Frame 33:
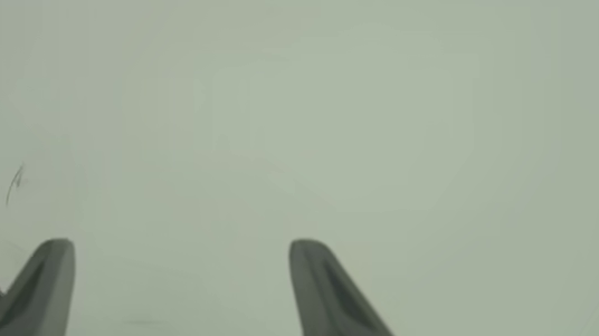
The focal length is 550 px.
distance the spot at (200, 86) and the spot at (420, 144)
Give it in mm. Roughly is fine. 243 millimeters.
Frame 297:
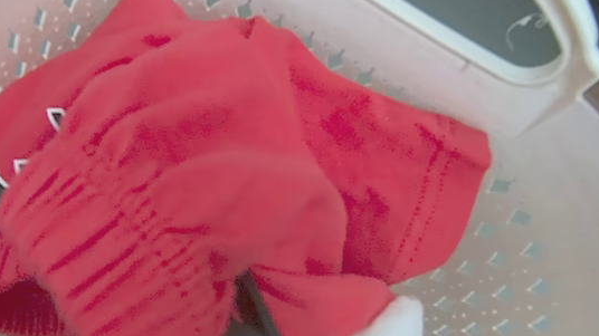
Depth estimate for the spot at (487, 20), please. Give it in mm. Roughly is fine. 408 millimeters.
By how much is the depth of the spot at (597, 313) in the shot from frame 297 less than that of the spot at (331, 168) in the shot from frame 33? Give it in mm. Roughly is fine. 444 millimeters.
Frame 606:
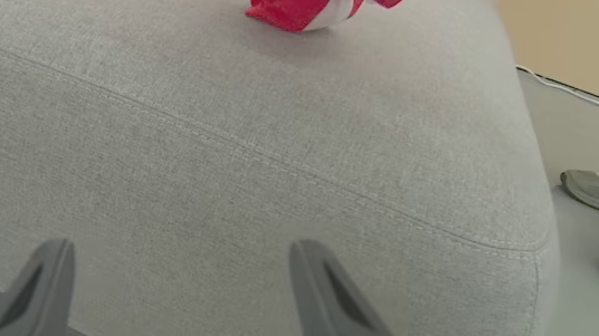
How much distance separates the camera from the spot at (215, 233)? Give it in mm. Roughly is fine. 366 millimeters.
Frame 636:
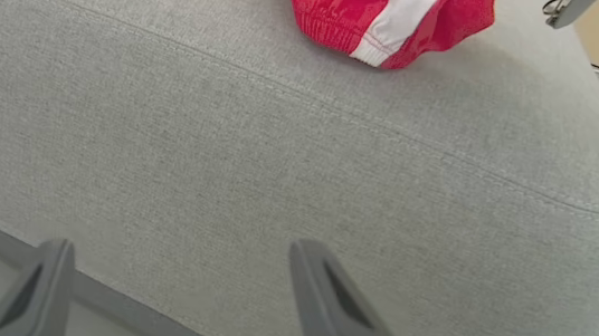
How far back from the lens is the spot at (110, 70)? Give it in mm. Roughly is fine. 362 millimeters.
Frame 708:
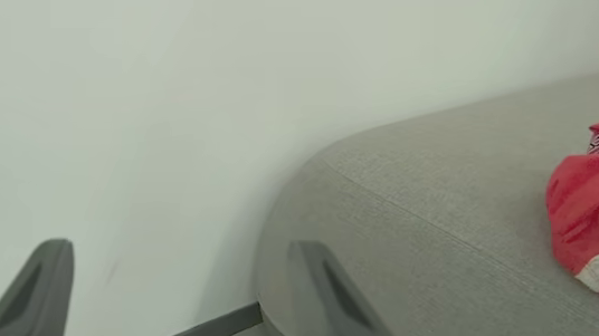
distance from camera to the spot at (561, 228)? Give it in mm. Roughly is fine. 478 millimeters.
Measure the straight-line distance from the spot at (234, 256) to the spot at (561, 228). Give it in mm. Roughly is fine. 385 millimeters.
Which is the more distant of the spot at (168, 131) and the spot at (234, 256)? The spot at (234, 256).
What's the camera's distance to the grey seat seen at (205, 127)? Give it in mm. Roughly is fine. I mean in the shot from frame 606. 367 millimeters.
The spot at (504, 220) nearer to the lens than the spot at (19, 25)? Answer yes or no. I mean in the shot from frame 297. No.
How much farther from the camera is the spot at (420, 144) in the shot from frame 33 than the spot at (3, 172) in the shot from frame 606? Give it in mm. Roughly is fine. 238 millimeters.
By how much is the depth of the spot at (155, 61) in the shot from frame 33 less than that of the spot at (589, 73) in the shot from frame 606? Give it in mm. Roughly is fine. 1376 millimeters.
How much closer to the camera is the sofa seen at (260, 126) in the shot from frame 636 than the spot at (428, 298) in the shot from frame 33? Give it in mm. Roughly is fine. 362 millimeters.
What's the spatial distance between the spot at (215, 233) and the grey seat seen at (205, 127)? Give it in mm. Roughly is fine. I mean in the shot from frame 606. 72 millimeters.
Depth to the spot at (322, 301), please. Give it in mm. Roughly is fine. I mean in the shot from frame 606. 93 millimeters.
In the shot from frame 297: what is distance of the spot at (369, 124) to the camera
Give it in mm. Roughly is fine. 176 millimeters.
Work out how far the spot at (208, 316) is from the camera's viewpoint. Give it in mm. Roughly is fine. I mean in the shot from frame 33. 706 millimeters.
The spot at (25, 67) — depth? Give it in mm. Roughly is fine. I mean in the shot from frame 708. 416 millimeters.
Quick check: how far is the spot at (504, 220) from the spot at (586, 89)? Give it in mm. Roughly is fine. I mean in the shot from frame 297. 53 millimeters.
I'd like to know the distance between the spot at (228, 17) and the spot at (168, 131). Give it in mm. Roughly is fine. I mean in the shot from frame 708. 128 millimeters.
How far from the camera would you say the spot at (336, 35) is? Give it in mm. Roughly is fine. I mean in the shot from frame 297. 188 millimeters.
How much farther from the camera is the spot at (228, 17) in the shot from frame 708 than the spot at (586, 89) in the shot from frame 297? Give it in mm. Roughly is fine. 373 millimeters.
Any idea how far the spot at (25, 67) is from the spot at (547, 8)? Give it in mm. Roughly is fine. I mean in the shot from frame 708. 856 millimeters.
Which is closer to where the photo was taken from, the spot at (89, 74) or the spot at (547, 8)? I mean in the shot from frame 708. The spot at (89, 74).
